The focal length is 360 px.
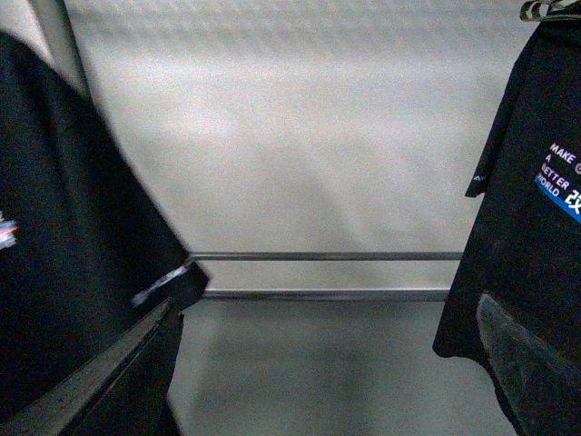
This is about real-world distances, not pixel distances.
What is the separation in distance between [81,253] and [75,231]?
0.016 metres

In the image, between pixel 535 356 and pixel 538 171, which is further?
pixel 538 171

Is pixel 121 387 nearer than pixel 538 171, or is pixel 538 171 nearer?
pixel 121 387

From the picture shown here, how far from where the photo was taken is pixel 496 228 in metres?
0.691

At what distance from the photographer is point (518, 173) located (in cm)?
63.7

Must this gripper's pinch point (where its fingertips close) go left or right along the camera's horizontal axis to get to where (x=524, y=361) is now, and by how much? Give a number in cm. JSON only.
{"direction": "right", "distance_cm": 4.5}

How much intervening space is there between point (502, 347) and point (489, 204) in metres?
0.689

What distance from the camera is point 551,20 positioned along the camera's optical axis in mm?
512

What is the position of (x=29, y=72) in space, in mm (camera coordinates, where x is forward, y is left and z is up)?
(243, 177, 102)

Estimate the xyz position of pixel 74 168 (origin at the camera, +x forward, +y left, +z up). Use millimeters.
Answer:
(247, 149, 37)

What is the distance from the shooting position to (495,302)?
0.092m

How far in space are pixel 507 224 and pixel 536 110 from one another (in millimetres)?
209

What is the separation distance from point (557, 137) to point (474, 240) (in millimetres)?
247

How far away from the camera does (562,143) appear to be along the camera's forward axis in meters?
0.549

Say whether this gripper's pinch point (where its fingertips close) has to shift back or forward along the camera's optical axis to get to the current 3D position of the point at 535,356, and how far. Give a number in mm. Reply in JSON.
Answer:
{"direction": "back", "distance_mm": 23}

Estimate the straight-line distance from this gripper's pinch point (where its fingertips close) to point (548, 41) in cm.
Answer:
67.1

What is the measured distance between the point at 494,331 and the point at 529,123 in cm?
64.9

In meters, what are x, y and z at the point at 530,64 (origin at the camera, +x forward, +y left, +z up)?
(0.587, -0.393, 0.260)

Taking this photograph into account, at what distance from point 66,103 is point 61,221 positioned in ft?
0.270

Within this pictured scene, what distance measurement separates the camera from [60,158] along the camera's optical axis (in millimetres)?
245

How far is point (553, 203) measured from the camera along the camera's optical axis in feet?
1.879

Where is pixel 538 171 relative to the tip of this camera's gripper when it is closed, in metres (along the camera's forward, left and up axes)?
(0.499, -0.407, 0.108)

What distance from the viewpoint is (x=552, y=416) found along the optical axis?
0.074m

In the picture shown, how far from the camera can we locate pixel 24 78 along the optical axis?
238 mm
